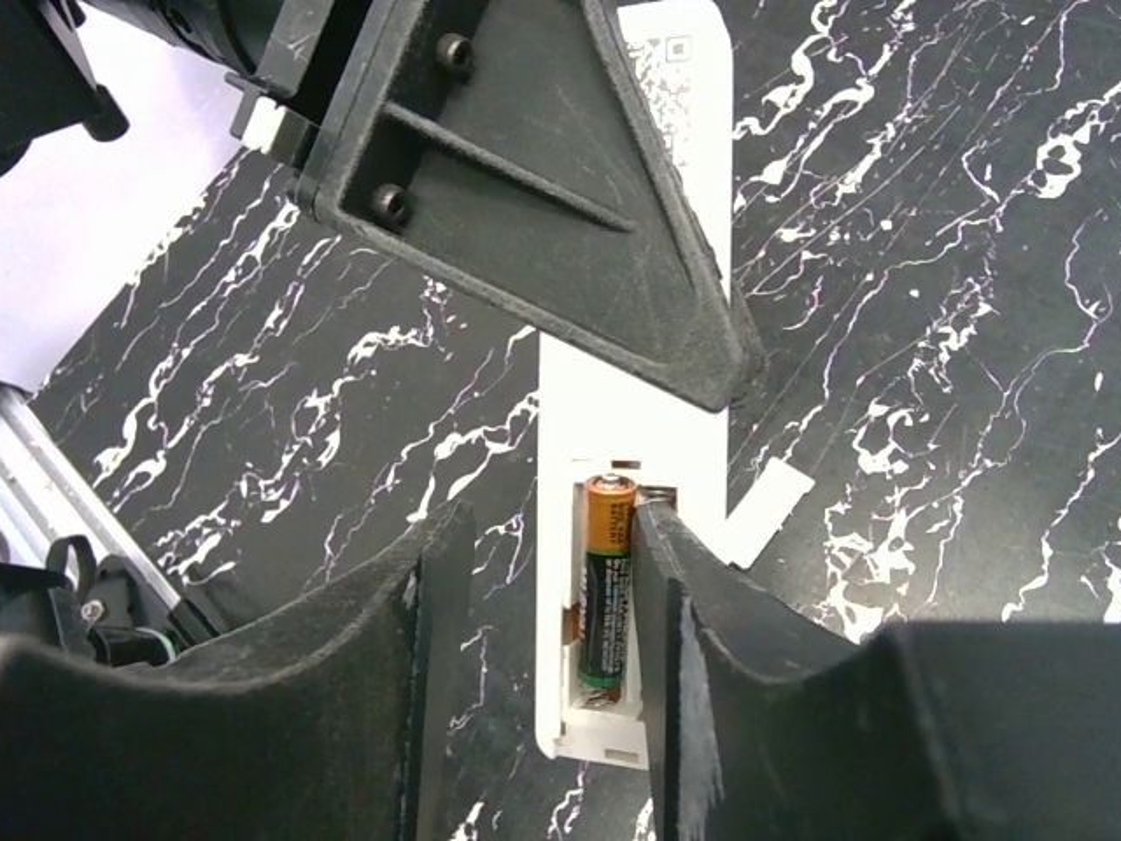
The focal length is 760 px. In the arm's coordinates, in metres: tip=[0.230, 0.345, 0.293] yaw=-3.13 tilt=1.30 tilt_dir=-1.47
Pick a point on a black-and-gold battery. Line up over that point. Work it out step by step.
Black-and-gold battery: at (610, 491)
Going straight down, the gripper lands at: (548, 518)
Offset right in the picture ~ 0.014 m
Offset up in the picture ~ 0.003 m
Picture right, in the arm's axes = (cos(yaw), sin(yaw)) = (cos(-3.13), sin(-3.13)) = (-1.000, -0.012)
Picture up, in the arm's axes = (-sin(yaw), cos(yaw)) = (0.012, -1.000)
Move = offset right * picture right + offset up * picture up = 0.014 * (-1.000, -0.012) + 0.003 * (0.012, -1.000) = (-0.014, -0.003) m
New position = tip + move = (0.230, 0.345) + (-0.014, -0.003) = (0.216, 0.342) m
Length of the move = sqrt((-0.014)**2 + (-0.003)**2) = 0.014 m
Already lined up (within 0.02 m)? 0.014 < 0.02, so yes
